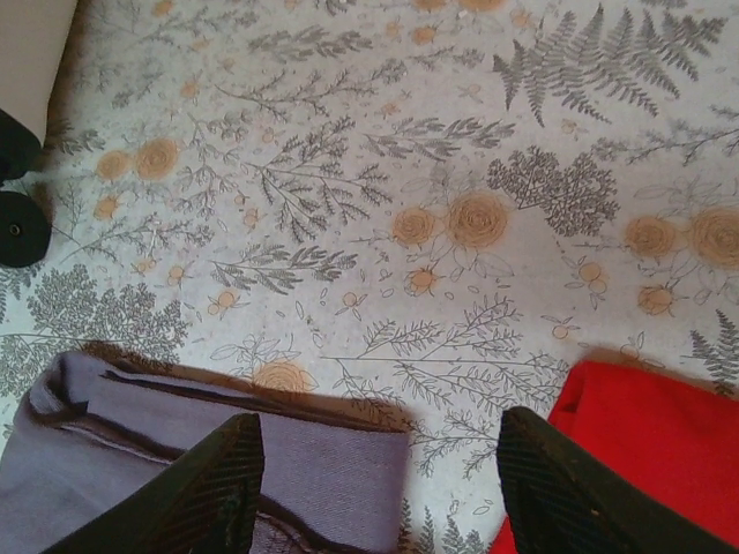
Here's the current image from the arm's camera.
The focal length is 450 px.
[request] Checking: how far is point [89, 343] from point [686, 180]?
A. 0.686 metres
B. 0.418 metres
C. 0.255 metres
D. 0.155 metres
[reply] B
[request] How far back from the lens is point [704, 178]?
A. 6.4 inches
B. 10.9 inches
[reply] B
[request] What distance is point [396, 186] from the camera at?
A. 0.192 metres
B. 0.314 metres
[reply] B
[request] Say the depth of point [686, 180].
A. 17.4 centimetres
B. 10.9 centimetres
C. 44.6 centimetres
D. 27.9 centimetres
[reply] D
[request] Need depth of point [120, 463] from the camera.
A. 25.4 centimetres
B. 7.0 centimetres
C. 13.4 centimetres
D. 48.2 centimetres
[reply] A
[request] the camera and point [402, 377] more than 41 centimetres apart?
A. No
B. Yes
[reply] A
